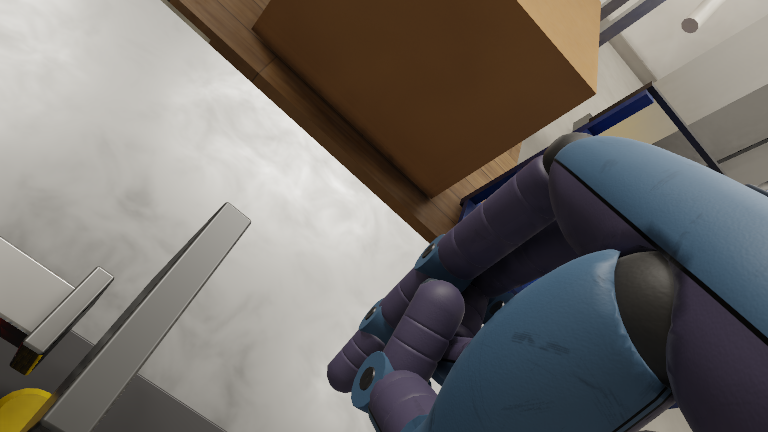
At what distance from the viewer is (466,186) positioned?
85.56 inches

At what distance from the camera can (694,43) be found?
5.159 meters

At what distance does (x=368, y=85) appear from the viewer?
1.729 meters

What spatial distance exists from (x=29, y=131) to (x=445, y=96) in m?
1.370

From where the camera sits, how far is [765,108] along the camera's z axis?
2.409 meters

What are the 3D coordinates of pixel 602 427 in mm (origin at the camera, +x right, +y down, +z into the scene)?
(35, 34, 81)

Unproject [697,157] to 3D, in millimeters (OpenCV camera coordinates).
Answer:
(1666, -311, 2672)

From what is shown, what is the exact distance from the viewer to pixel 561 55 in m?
1.456

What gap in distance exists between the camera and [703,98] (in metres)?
2.631

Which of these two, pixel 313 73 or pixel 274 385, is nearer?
pixel 274 385

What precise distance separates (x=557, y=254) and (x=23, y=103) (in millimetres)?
477

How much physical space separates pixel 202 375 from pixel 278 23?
148.6 centimetres

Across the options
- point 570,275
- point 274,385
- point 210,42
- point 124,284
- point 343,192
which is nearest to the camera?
point 570,275

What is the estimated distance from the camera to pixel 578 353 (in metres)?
0.080

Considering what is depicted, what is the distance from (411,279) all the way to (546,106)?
5.030 ft

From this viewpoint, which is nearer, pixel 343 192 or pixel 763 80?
pixel 343 192

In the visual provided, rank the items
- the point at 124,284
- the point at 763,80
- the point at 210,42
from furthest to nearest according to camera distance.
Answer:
the point at 763,80, the point at 210,42, the point at 124,284

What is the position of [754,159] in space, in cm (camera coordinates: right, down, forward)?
(190.3, -29.0, 258.3)

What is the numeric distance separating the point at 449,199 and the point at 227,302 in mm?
1635

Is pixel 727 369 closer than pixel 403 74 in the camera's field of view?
Yes

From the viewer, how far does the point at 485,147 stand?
1.742 metres

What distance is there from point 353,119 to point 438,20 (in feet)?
1.623

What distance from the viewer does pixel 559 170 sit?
118mm
